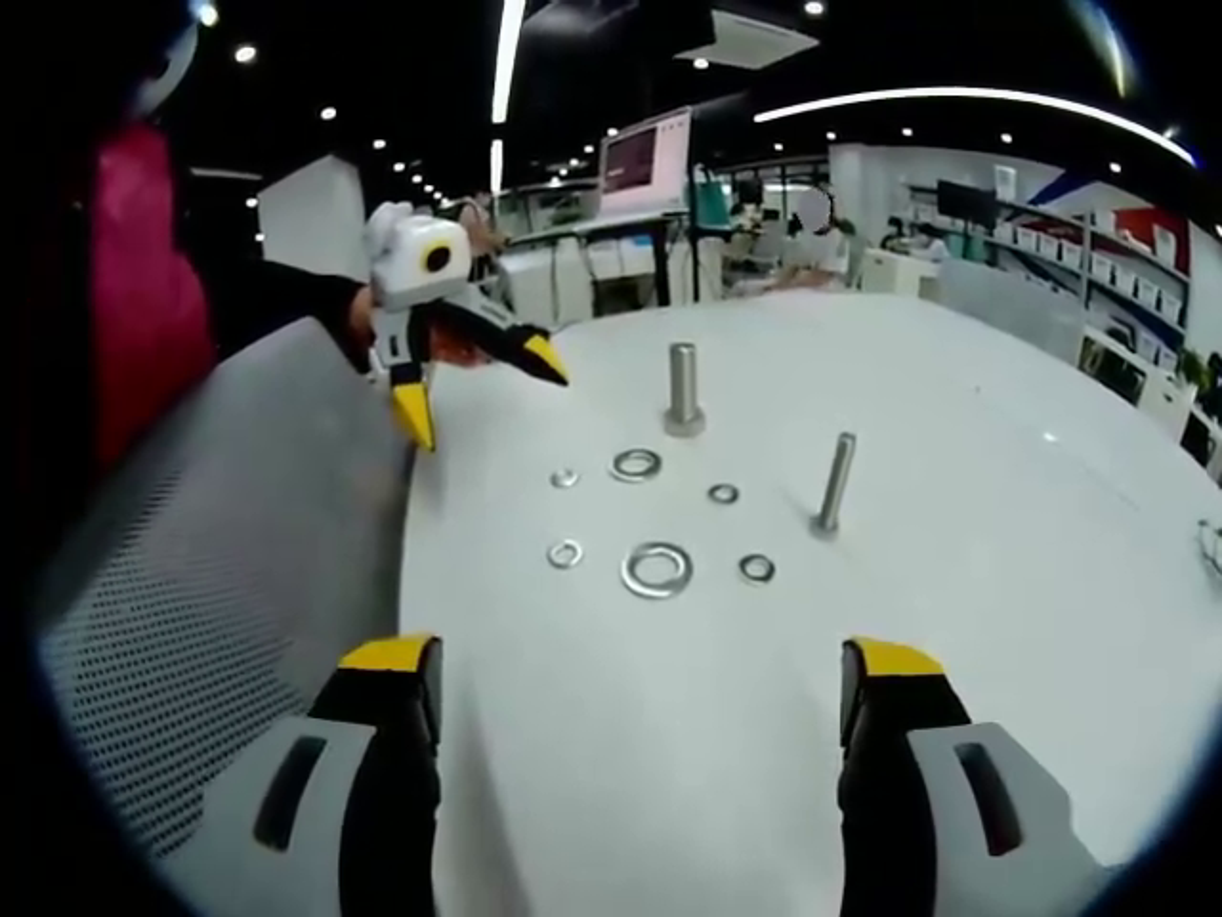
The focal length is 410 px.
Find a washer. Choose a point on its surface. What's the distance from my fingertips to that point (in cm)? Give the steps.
Where the fingertips would meet: pixel (635, 653), depth ~ 12.5 cm
Washer: pixel (655, 549), depth ~ 21.3 cm
Ahead = object depth - fingertip depth = 21.3 - 12.5 = 8.8 cm
Right of the fingertips ~ 1.3 cm
Down from the fingertips ~ -1.8 cm
Total distance = sqrt(ahead**2 + right**2 + down**2) = sqrt(8.8**2 + 1.3**2 + (-1.8)**2) = 9.1 cm
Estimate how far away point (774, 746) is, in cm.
11.8
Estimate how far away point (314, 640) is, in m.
0.137
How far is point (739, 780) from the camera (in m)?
0.109
